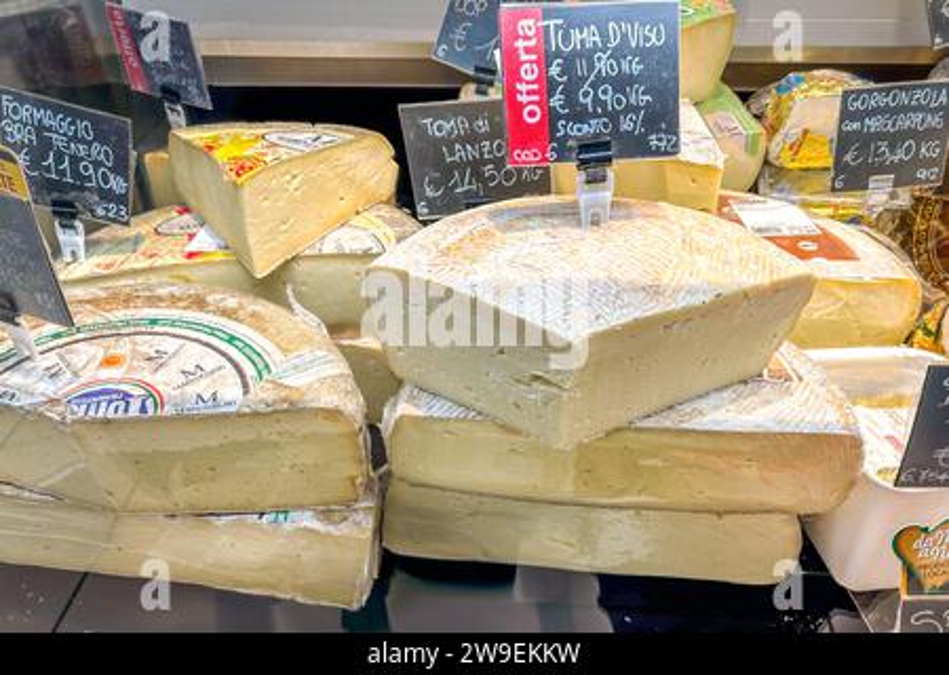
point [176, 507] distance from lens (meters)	0.82
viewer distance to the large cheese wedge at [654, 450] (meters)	0.79
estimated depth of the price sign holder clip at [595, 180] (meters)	0.82
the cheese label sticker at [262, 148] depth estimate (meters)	0.99
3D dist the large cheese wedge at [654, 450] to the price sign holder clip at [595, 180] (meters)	0.18
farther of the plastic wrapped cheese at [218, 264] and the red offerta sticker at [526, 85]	plastic wrapped cheese
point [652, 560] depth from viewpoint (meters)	0.83
